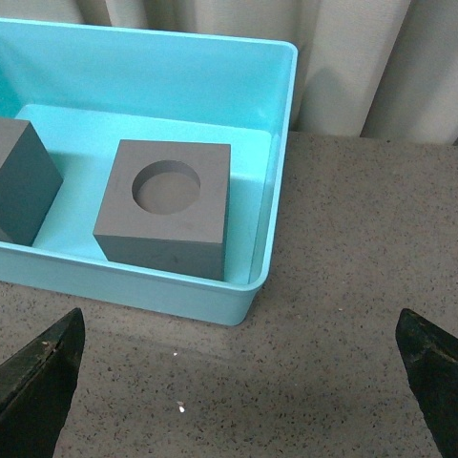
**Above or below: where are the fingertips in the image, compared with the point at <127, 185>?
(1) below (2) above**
(1) below

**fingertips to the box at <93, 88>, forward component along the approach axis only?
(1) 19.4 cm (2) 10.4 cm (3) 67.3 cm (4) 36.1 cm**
(4) 36.1 cm

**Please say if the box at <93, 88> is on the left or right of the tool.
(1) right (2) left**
(2) left

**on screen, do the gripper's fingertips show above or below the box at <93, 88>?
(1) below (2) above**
(1) below

